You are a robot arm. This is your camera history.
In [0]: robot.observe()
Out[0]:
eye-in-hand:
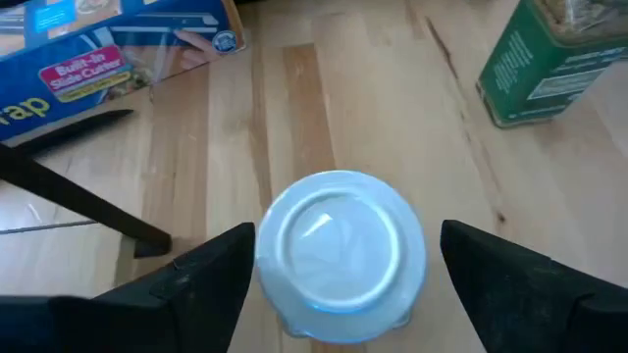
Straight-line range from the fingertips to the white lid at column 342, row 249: 27 millimetres.
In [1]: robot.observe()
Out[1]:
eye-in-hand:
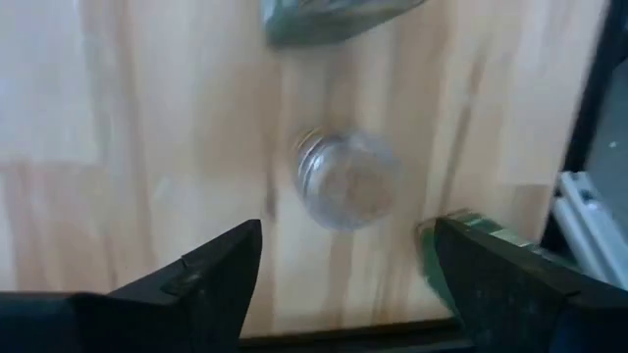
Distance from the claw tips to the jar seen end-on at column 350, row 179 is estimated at 76 millimetres.
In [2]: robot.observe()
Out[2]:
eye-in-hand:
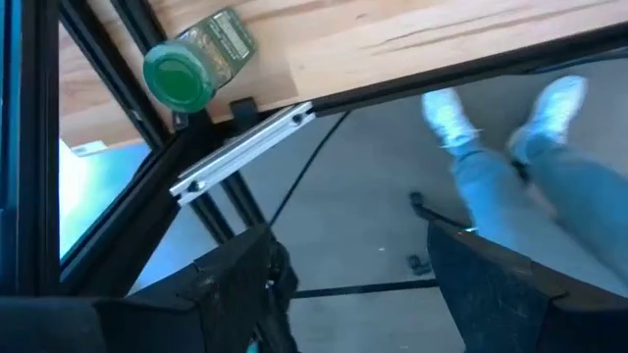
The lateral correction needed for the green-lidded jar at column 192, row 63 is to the left.
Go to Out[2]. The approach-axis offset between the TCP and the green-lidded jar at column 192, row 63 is 126 millimetres.
